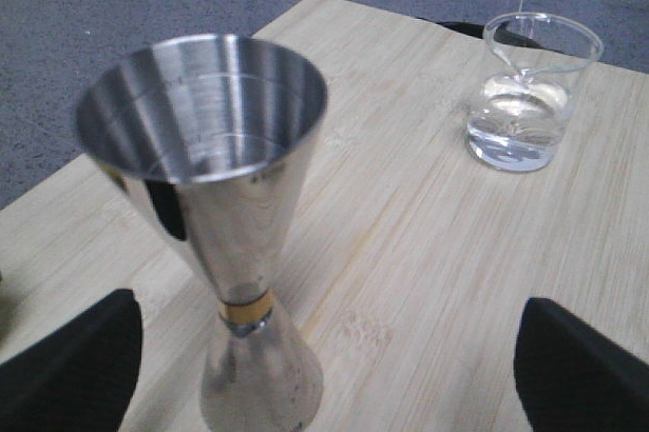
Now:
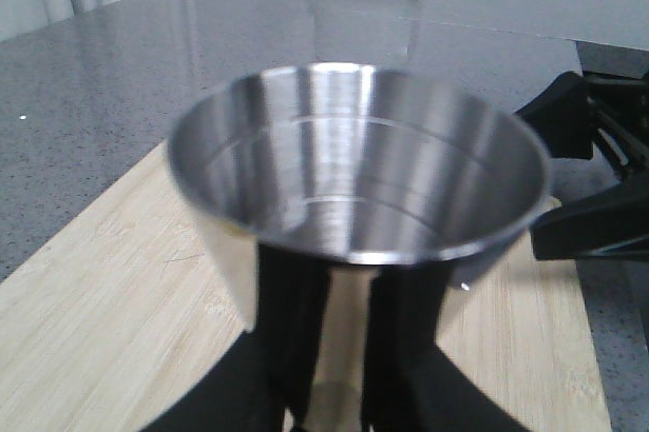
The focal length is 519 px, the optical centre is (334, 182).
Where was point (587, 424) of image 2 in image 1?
out of view
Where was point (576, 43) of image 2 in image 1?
out of view
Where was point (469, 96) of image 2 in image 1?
moved
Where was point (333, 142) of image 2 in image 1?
moved
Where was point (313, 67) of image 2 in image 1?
moved
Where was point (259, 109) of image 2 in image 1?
moved
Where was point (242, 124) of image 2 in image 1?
moved
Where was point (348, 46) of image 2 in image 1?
out of view
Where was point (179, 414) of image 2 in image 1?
on the gripper
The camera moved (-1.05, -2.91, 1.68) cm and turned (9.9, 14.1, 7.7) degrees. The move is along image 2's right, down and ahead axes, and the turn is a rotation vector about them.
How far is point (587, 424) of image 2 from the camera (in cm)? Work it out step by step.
Same point in image 1: out of view, so can't triangulate
Depth by eye ≈ 20.5 cm
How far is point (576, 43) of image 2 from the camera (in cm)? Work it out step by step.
Same point in image 1: out of view, so can't triangulate
Depth by eye ≈ 70.6 cm
